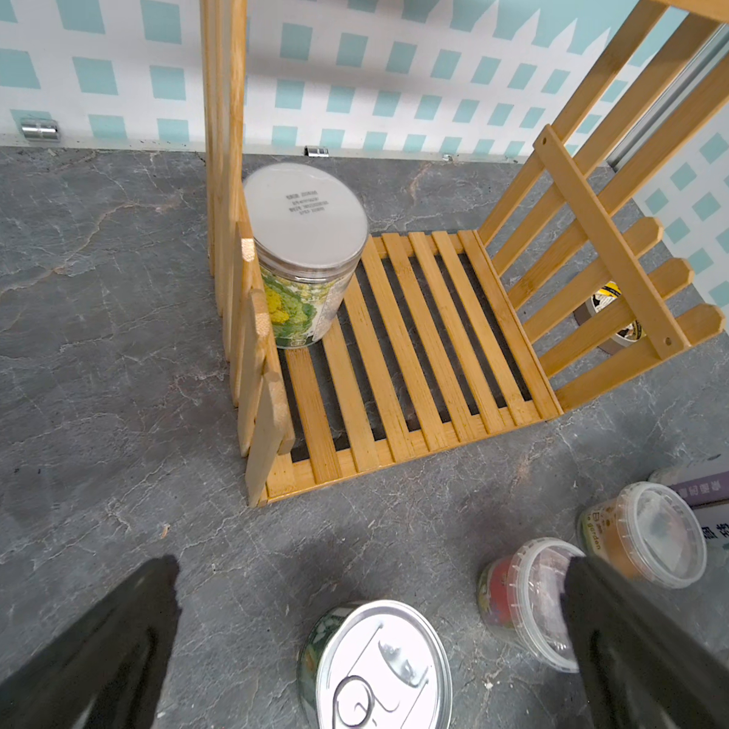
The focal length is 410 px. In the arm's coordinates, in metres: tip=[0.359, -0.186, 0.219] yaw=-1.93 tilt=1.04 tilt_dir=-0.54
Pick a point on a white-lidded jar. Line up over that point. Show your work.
White-lidded jar: pixel (310, 223)
Spot straight below the gripper: (275, 606)
Offset right in the image ≈ -0.013 m, after correcting for the viewing angle (in raw pixels, the point is right of the landing spot)
Offset up in the image ≈ 0.194 m
Image right, in the arm's axes = (cos(yaw), sin(yaw)) = (cos(-1.93), sin(-1.93)) = (-0.352, -0.936)
Image up, in the arm's axes = (-sin(yaw), cos(yaw)) = (0.936, -0.352)
Move = offset right × image right + offset up × image up = -0.013 × (-0.352, -0.936) + 0.194 × (0.936, -0.352) = (0.186, -0.056) m
Goal = tip + move = (0.359, -0.186) + (0.186, -0.056) = (0.545, -0.242) m
Distance to move = √(0.186² + (-0.056)²) = 0.194 m
Lined up before the move (within 0.02 m)? 0.194 ≥ 0.02, so no
